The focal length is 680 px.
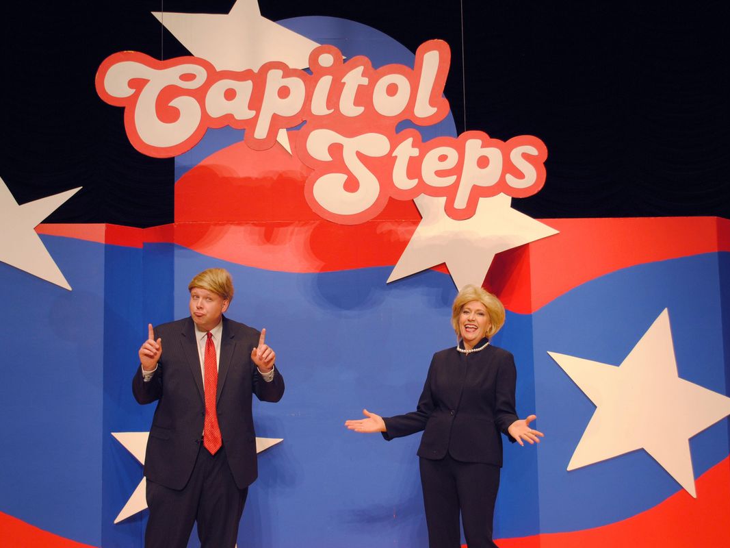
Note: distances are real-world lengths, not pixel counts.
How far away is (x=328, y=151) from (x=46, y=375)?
2.00m

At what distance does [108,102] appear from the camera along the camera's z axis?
353 centimetres

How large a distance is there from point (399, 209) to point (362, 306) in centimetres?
63

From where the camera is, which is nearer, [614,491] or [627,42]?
[614,491]

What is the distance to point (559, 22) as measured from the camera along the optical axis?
16.3 feet

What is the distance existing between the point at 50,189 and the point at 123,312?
5.19ft

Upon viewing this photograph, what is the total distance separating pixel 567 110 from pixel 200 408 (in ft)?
11.4

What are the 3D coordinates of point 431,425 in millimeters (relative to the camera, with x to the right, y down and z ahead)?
(304, 693, 3124)

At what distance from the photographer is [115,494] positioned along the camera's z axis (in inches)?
148

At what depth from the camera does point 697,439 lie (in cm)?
383

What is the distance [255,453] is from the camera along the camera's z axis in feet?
9.92

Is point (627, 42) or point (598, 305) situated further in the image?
point (627, 42)

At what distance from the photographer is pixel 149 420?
389 centimetres

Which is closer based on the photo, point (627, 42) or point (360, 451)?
point (360, 451)

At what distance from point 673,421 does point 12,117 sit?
484 cm

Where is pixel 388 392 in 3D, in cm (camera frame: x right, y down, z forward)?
(14, 67, 386)

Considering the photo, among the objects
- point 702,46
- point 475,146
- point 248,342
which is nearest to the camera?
point 248,342

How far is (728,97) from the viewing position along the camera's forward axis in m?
4.93

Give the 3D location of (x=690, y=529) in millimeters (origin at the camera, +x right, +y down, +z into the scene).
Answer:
(1806, 1413, 3794)

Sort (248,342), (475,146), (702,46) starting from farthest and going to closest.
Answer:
1. (702,46)
2. (475,146)
3. (248,342)

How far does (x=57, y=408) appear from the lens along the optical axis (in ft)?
12.3

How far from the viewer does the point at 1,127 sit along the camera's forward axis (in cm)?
491

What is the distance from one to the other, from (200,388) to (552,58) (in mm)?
3545
